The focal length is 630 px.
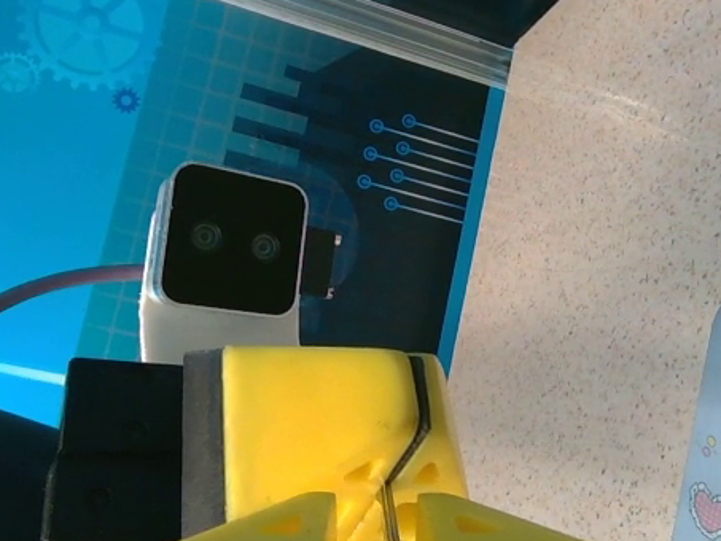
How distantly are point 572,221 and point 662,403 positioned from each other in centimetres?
19.6

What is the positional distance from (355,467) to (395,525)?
0.015m

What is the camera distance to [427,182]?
79.9cm

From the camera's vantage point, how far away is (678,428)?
335 millimetres

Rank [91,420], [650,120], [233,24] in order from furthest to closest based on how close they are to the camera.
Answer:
[233,24] > [650,120] > [91,420]

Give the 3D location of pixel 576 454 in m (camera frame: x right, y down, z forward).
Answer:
(0.149, 0.126, 0.421)

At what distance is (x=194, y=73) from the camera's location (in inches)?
29.43

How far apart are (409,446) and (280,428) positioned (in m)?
0.022

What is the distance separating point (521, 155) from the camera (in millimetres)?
651

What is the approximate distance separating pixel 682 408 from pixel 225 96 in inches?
23.90

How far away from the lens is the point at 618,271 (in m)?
0.429

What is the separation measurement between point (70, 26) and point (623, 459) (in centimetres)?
72.1

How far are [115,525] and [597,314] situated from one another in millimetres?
374

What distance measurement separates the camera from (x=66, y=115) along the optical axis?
71.1cm

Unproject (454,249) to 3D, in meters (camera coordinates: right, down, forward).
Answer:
(0.120, -0.027, 0.798)

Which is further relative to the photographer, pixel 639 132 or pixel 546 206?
pixel 546 206

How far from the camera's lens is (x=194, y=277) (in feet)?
0.592

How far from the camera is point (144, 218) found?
720mm

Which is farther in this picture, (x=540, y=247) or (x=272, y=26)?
(x=272, y=26)

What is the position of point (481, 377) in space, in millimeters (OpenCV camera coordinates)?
(119, 105, 606)

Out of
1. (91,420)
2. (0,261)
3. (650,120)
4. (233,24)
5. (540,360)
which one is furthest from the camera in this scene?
(233,24)

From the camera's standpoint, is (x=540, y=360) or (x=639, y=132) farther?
(x=540, y=360)

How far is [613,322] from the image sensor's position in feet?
1.373
